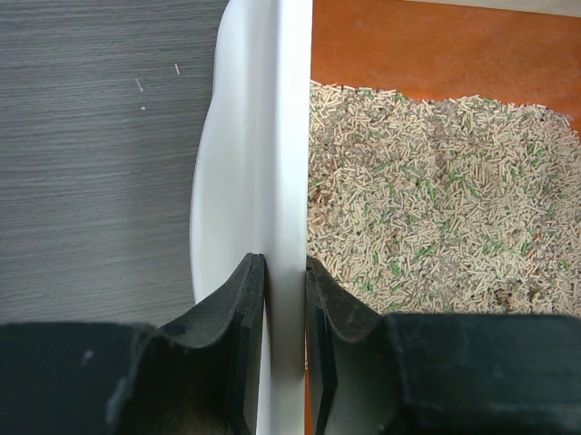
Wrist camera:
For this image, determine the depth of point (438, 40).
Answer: 223 millimetres
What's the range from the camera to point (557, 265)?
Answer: 316 millimetres
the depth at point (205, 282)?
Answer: 183 millimetres
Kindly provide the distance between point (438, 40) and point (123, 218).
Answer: 253 millimetres
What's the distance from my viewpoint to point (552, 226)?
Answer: 316 millimetres
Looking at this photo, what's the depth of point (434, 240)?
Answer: 295 millimetres
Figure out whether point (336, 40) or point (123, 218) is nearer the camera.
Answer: point (336, 40)
